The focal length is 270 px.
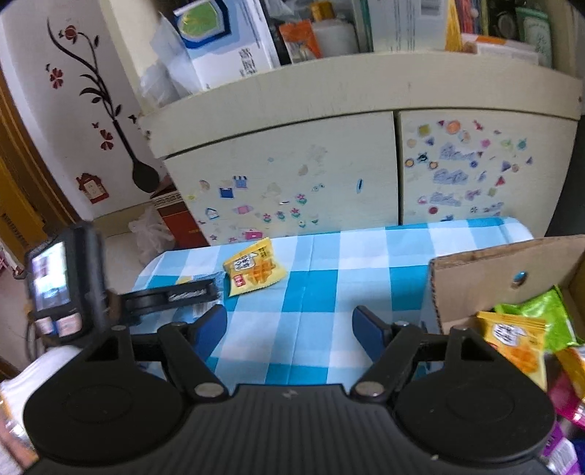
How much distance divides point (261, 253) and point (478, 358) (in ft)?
0.945

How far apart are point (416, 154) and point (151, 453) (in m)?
0.302

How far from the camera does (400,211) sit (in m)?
0.313

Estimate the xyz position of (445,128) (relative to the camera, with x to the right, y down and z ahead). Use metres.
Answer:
(0.159, -0.120, 0.226)

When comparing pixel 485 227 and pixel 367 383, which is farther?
pixel 485 227

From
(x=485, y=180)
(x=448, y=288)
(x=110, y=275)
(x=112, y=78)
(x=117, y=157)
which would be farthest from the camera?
(x=110, y=275)

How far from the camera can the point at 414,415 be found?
0.148 feet

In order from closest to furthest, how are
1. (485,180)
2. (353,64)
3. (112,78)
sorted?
(353,64)
(485,180)
(112,78)

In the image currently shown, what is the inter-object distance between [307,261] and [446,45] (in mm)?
287

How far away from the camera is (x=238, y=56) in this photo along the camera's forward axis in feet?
0.743

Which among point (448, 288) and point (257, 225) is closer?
point (448, 288)

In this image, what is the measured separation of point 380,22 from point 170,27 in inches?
7.75

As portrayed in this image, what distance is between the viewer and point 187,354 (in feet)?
0.232

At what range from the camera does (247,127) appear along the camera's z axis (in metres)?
0.258

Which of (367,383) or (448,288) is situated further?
(448,288)

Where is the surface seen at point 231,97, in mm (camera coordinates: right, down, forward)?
(-57, -146, 235)

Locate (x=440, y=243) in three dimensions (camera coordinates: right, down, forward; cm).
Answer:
(17.5, -0.3, 28.3)

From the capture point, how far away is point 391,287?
0.861 feet

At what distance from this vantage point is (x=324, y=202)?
12.39 inches

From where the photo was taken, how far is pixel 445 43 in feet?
0.564

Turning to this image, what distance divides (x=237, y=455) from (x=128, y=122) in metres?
0.998

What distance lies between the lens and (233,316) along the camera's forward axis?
288 mm

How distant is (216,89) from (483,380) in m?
0.287
